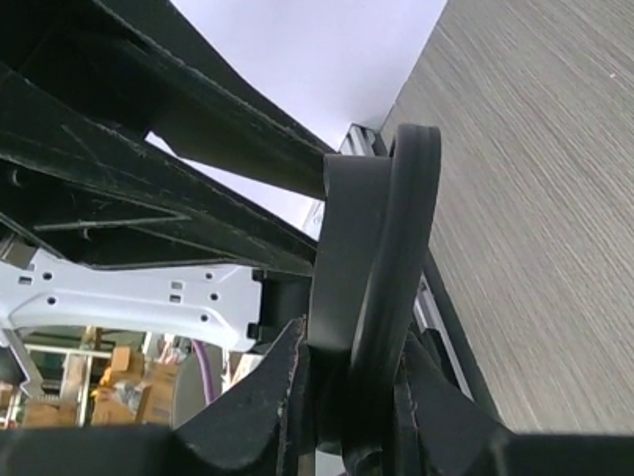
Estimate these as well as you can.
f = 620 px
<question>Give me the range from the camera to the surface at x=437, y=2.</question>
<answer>About 0.645 meters from the camera.</answer>
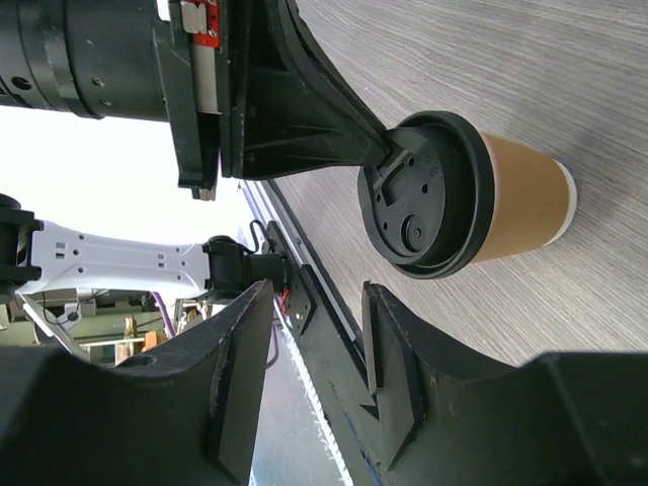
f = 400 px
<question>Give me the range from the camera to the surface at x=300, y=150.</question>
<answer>About 0.200 meters from the camera.</answer>
